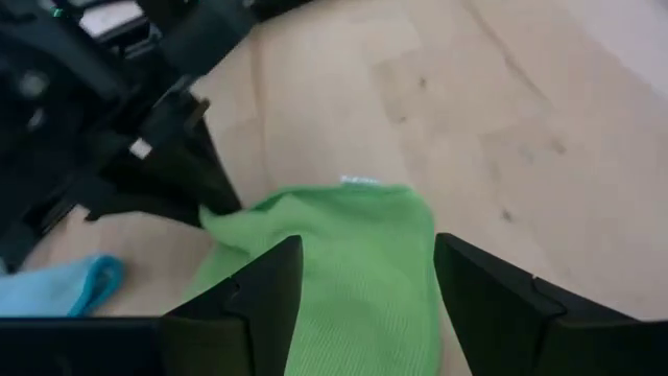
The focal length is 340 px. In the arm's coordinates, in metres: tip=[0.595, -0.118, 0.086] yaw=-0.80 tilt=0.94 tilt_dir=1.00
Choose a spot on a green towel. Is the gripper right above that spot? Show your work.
Green towel: pixel (367, 320)
Going straight down, the gripper lands at: (402, 302)
Offset right in the image ≈ -0.019 m
Offset up in the image ≈ -0.008 m
Image right, in the arm's axes = (cos(yaw), sin(yaw)) = (cos(-0.80), sin(-0.80)) = (0.697, -0.717)
Image up, in the arm's axes = (-sin(yaw), cos(yaw)) = (0.717, 0.697)
Move = offset right × image right + offset up × image up = -0.019 × (0.697, -0.717) + (-0.008) × (0.717, 0.697) = (-0.019, 0.008) m
Target = tip + move = (0.595, -0.118) + (-0.019, 0.008) = (0.576, -0.110) m
Distance to move = √((-0.019)² + 0.008²) = 0.021 m
Lined up (within 0.02 m)? 0.021 ≥ 0.02, so no
